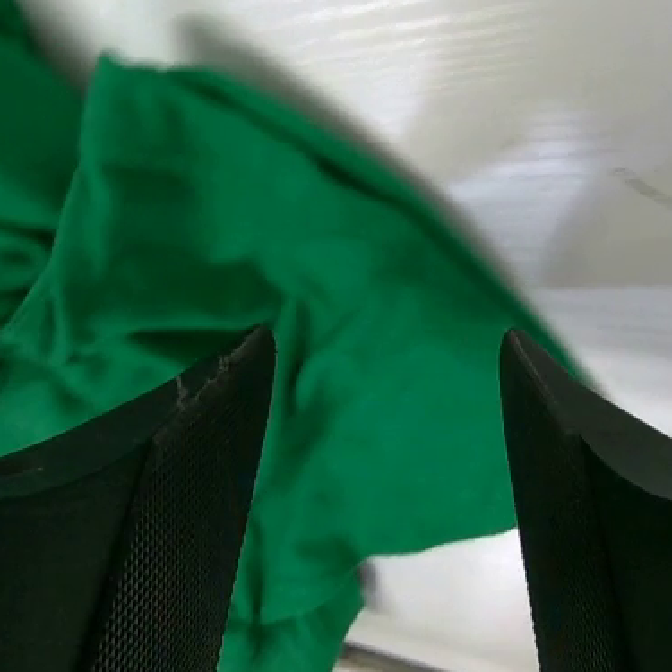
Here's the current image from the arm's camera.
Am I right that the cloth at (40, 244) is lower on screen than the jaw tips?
No.

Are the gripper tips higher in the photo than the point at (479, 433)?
Yes.

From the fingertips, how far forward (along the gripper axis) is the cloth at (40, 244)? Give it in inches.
Still 1.4 in.

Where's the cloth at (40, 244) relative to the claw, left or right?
left

